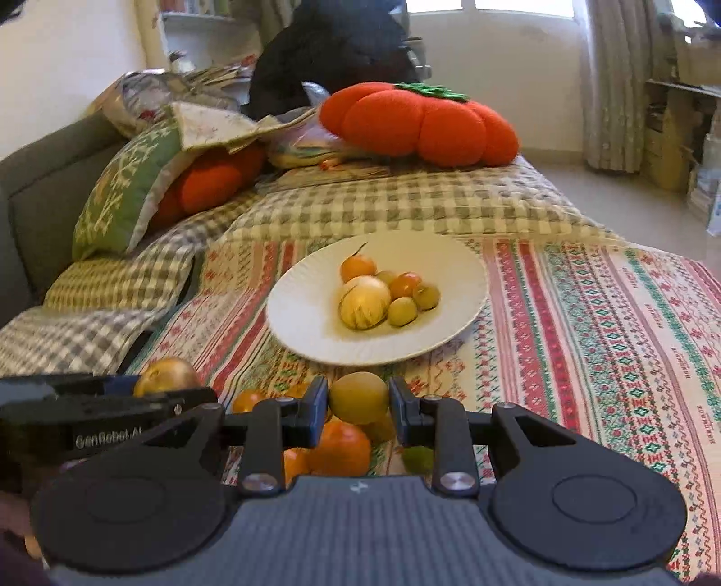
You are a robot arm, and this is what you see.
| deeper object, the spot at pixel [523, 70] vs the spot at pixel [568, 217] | The spot at pixel [523, 70] |
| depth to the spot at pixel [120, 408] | 114 mm |
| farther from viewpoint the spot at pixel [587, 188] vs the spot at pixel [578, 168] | The spot at pixel [578, 168] |
